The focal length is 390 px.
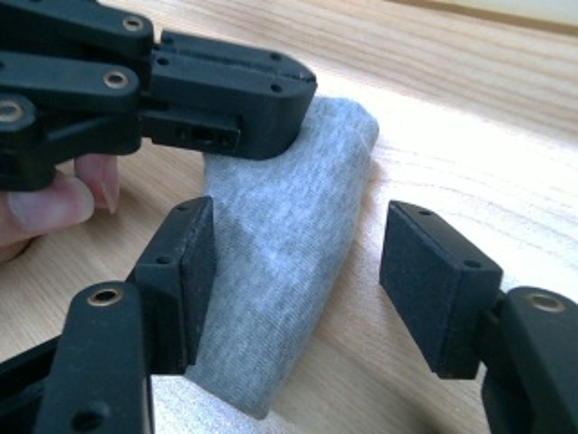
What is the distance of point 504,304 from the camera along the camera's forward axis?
63 mm

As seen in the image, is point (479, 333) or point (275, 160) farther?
point (275, 160)

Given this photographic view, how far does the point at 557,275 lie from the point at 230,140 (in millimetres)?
89

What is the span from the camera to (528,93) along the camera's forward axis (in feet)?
0.42

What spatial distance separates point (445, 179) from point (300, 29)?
9.7cm

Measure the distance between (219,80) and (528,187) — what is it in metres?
0.09

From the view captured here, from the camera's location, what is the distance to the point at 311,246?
87mm

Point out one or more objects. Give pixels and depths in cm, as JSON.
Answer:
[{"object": "cloth", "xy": [289, 208], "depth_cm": 8.9}]

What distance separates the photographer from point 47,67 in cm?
7.9

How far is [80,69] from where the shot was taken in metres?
0.08

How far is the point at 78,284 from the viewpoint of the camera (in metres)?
0.14

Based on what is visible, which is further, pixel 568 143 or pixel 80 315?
pixel 568 143

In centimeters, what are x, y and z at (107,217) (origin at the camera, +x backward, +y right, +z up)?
(-15.0, -7.1, 0.0)

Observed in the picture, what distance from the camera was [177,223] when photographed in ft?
0.26

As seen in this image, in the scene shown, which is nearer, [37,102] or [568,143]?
[37,102]

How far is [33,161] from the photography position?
0.254ft

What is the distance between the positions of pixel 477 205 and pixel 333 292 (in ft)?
0.16

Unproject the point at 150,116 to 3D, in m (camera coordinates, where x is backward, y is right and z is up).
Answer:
(-0.090, -0.032, 0.023)
